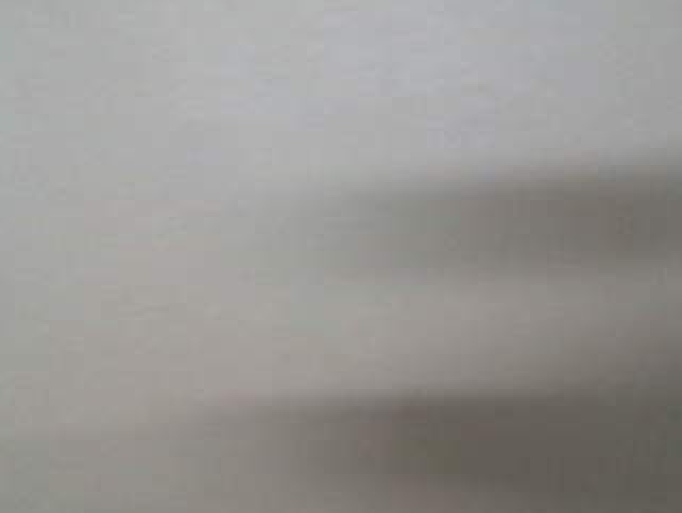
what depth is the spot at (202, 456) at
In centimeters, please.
It's roughly 29.9cm from the lens.
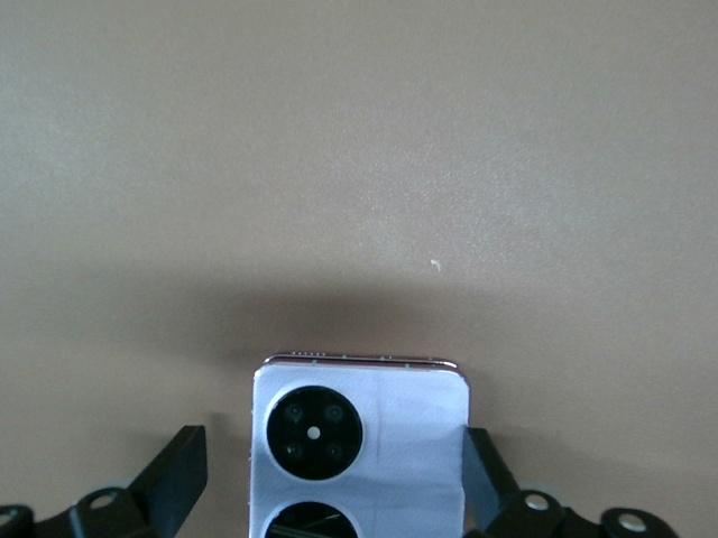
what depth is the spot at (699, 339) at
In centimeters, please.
It's roughly 15.4cm from the lens.
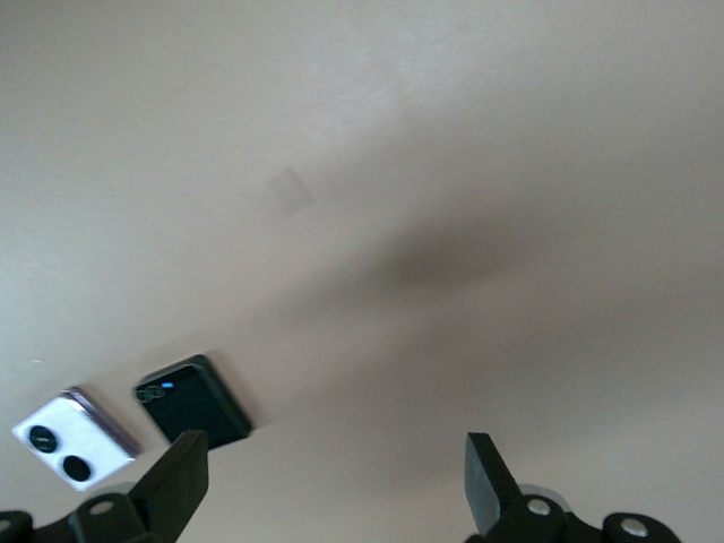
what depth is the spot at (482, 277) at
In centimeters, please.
It's roughly 32.1cm from the lens.
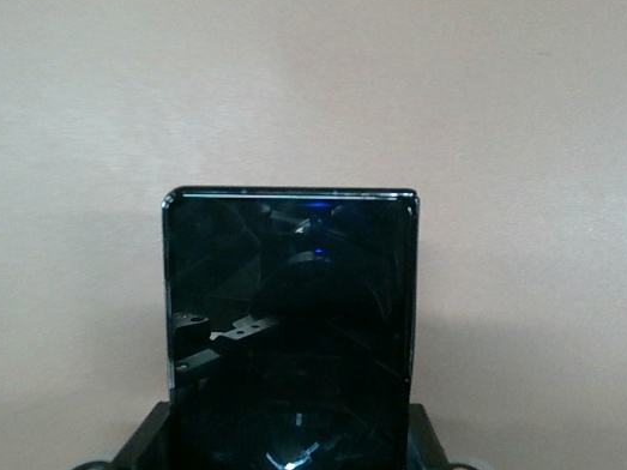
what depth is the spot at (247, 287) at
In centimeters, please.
It's roughly 13.2cm from the lens.
